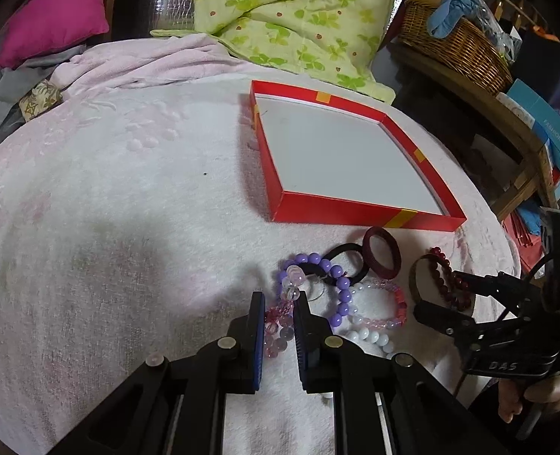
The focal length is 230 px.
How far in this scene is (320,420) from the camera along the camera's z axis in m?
0.102

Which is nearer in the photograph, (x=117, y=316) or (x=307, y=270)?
(x=117, y=316)

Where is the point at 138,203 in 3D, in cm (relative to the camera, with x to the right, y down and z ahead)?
(-11.2, -2.0, 16.0)

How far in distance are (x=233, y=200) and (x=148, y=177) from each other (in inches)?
3.22

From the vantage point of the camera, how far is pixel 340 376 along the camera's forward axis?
0.060 m

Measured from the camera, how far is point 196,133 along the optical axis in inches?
9.40

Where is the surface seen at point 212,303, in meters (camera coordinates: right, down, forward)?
(-0.041, 0.046, 0.132)

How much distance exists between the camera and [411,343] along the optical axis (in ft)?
0.476

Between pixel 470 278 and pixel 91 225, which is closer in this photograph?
pixel 91 225

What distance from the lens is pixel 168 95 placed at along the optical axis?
28.8 centimetres

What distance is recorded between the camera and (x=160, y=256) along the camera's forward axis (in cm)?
14.0

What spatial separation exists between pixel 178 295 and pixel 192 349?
35mm

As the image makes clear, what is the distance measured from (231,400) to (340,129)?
347 mm

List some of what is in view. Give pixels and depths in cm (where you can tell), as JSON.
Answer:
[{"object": "dark red hair ring", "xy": [381, 251]}, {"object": "wicker basket", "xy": [457, 44]}, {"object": "towel", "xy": [105, 206], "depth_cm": 14.9}, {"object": "magenta pillow", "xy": [49, 17]}, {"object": "purple bead bracelet", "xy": [344, 295]}, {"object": "shallow red box", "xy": [335, 209], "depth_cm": 18.0}]

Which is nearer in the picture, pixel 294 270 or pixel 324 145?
pixel 294 270

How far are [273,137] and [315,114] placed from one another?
0.120 meters

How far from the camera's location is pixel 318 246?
7.11 inches

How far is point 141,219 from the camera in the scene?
0.500 feet
